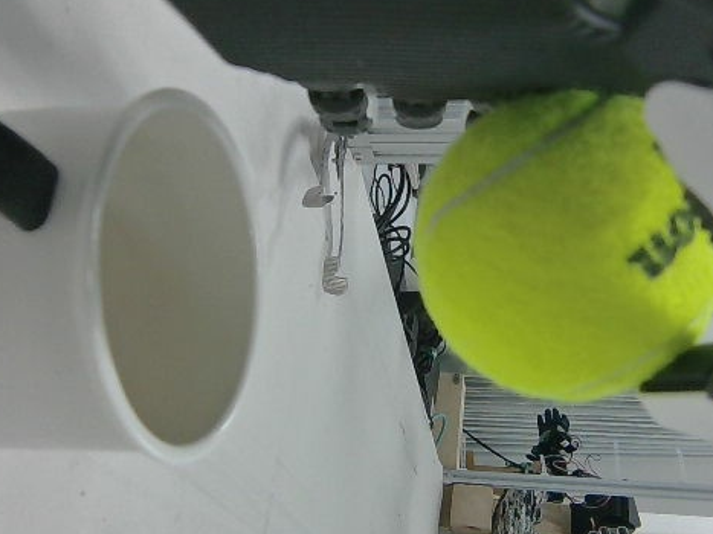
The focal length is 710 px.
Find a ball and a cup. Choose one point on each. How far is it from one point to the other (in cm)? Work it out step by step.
Ball: at (571, 244), depth ≈ 11.7 cm
Cup: at (159, 298), depth ≈ 23.4 cm
Offset across the image ≈ 11.2 cm
Depth offset = 23.4 − 11.7 = 11.7 cm
Total distance = √(offset across the image² + depth offset²) = √(11.2² + 11.7²) = 16.2 cm
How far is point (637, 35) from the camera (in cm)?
8.4
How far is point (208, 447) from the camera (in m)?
0.197
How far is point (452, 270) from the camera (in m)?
0.137
